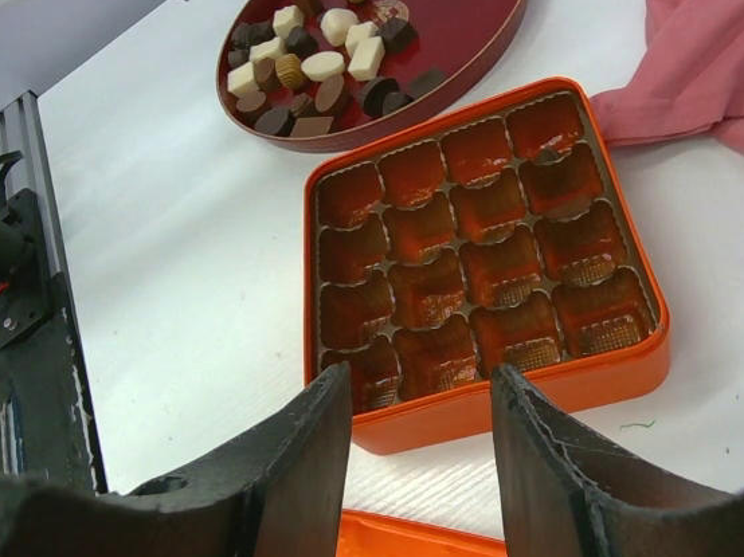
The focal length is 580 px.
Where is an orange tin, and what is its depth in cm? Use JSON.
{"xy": [477, 266], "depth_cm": 34.1}
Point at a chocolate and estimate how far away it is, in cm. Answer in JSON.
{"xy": [275, 122], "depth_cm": 47.9}
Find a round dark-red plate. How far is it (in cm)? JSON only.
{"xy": [465, 18], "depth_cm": 47.9}
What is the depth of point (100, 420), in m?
0.430
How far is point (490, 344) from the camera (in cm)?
32.4
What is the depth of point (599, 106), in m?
0.352
